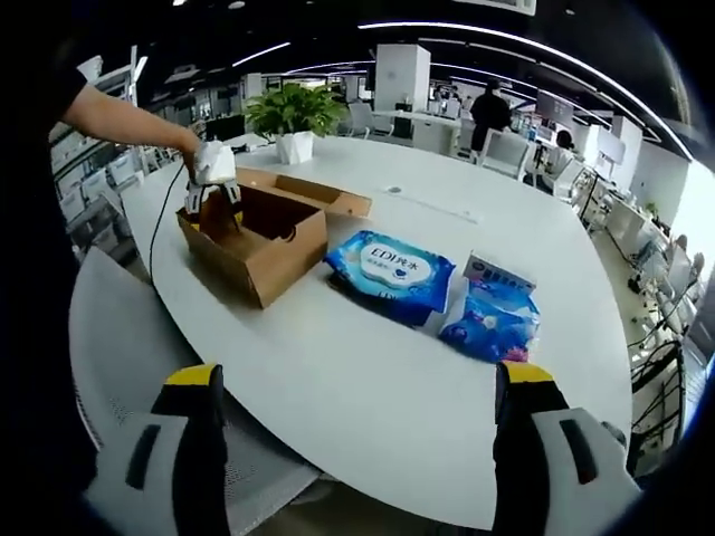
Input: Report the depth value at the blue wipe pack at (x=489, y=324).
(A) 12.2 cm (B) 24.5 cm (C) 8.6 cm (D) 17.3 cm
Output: B
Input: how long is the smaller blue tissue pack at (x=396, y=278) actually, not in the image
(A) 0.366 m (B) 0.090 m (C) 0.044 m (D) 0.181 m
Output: D
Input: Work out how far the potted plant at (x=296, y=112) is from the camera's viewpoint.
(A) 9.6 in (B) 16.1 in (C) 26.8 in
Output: C
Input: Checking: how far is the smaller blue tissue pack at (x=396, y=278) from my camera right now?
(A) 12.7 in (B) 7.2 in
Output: A
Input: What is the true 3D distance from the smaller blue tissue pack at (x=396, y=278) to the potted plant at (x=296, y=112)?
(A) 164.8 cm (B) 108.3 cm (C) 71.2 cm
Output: C
